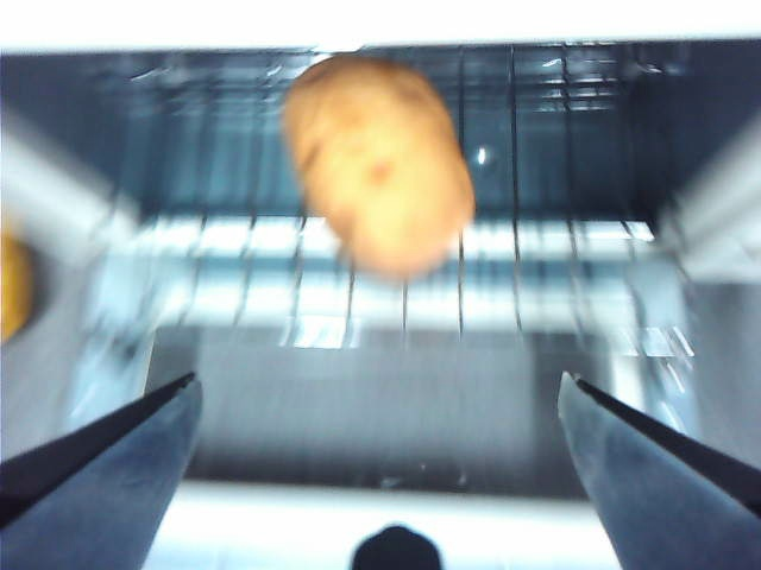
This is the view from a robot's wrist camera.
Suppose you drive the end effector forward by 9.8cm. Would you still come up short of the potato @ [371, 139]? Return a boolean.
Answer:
False
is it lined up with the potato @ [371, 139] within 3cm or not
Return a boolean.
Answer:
False
